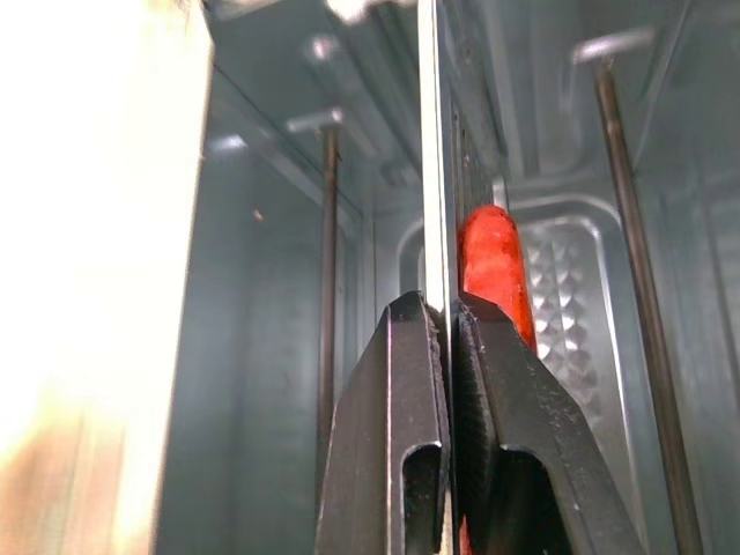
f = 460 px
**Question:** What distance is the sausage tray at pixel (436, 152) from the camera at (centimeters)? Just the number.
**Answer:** 10.3

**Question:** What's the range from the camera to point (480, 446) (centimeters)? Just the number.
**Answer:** 6.2

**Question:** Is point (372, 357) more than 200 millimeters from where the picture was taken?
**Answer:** No

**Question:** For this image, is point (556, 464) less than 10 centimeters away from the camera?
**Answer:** Yes

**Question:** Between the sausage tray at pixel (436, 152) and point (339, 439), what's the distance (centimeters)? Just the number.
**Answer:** 6.8

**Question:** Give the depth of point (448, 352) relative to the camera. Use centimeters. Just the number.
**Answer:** 7.8

